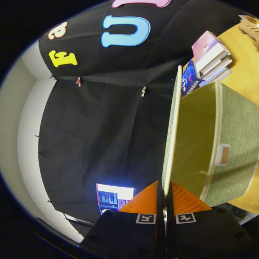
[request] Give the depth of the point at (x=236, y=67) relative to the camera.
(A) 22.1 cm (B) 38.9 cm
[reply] A
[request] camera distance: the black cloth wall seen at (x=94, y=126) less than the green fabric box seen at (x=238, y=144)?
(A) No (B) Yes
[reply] A
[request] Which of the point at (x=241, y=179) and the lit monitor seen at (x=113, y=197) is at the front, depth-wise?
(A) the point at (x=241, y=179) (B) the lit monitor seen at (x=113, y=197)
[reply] A
